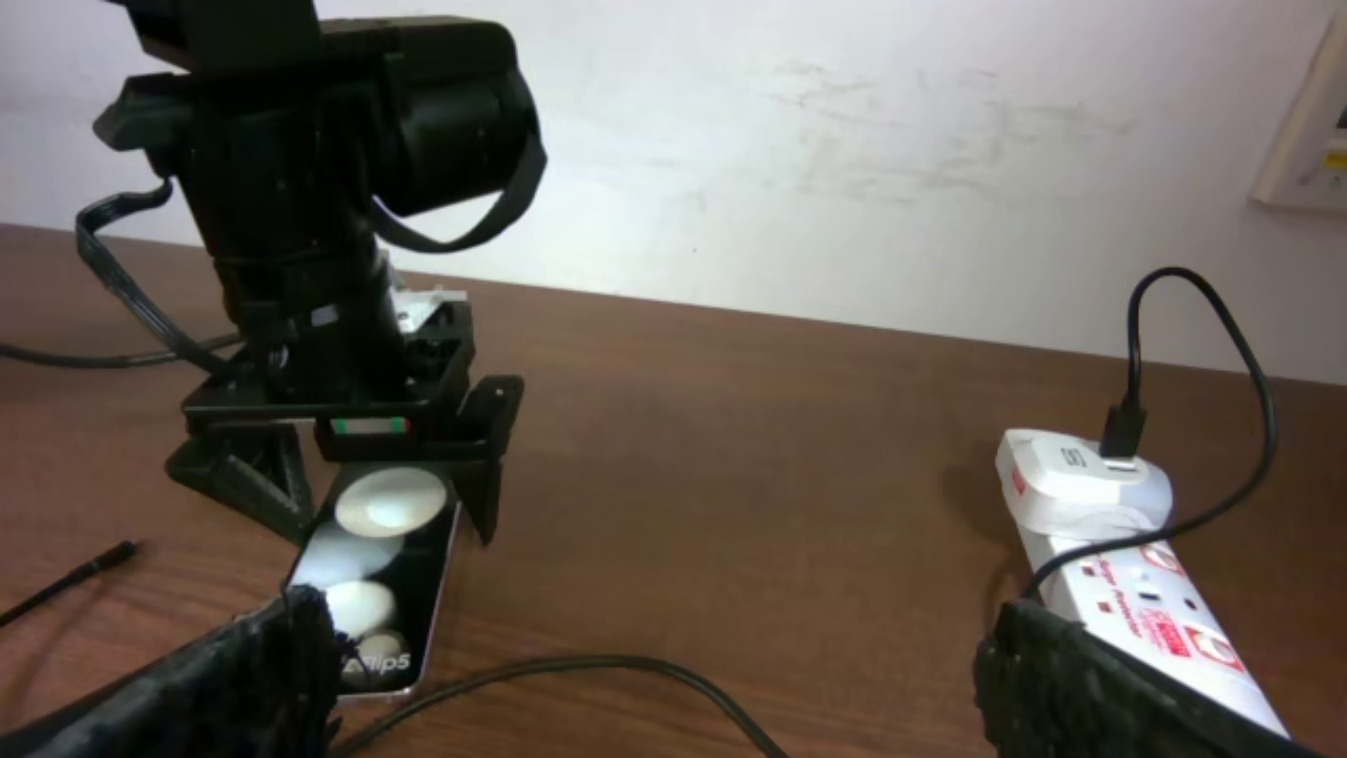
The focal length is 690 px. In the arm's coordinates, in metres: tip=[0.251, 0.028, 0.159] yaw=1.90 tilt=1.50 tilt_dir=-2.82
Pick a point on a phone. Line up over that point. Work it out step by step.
Phone: at (375, 550)
Spot straight below the gripper: below the image
Error right in the image ≈ -0.139 m
Error up in the image ≈ 0.187 m
Image right, in the arm's axes = (cos(yaw), sin(yaw)) = (cos(1.90), sin(1.90)) = (-0.323, 0.946)
Image up, in the arm's axes = (-sin(yaw), cos(yaw)) = (-0.946, -0.323)
Move = error right × image right + error up × image up = -0.139 × (-0.323, 0.946) + 0.187 × (-0.946, -0.323) = (-0.132, -0.192) m
Target = tip + move = (0.251, 0.028) + (-0.132, -0.192) = (0.119, -0.164) m
Length of the move = √((-0.132)² + (-0.192)²) = 0.233 m
Already lined up (within 0.02 m)? 0.233 ≥ 0.02, so no
